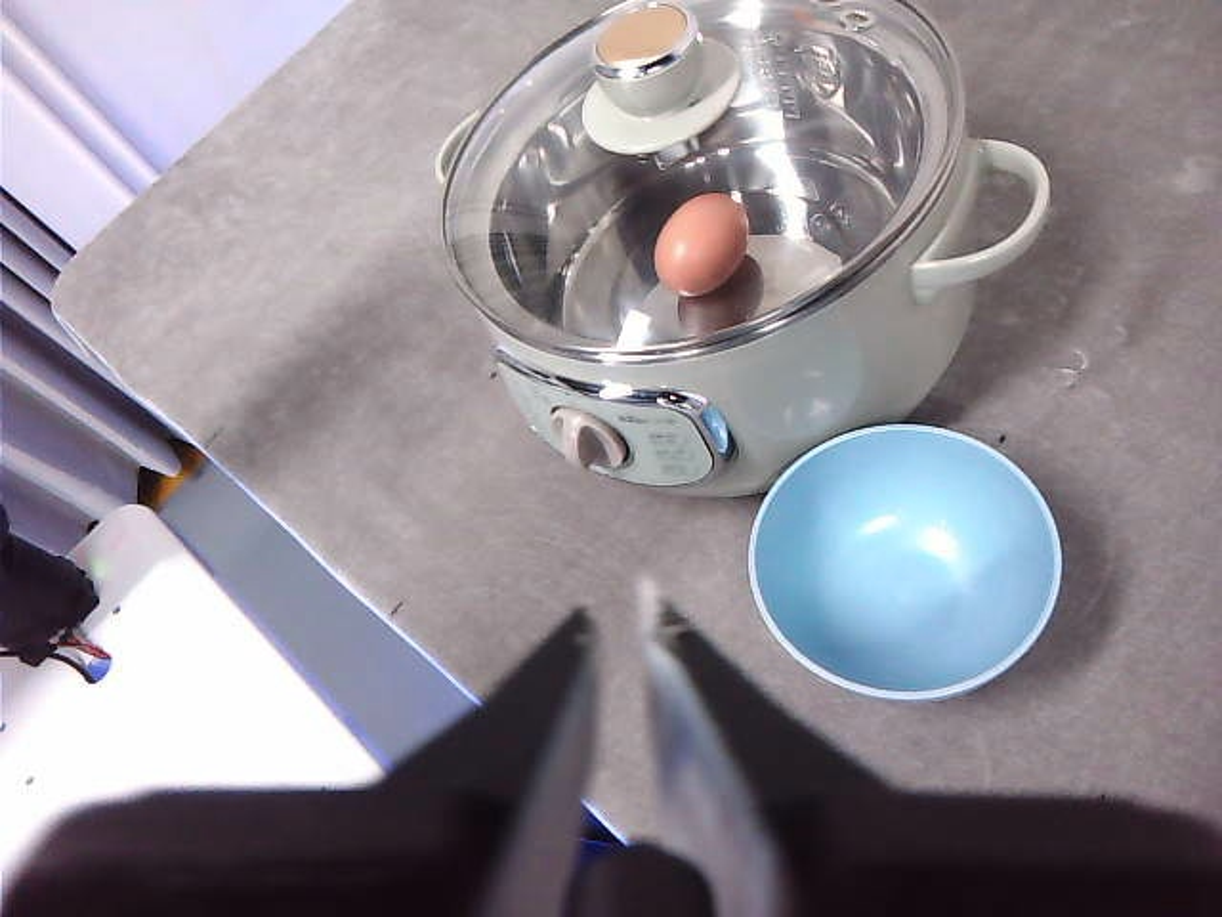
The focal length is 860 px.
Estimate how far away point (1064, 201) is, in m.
0.48
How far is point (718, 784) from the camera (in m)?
0.09
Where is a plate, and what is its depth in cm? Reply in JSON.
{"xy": [904, 558], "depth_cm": 39.4}
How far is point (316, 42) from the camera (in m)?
0.84
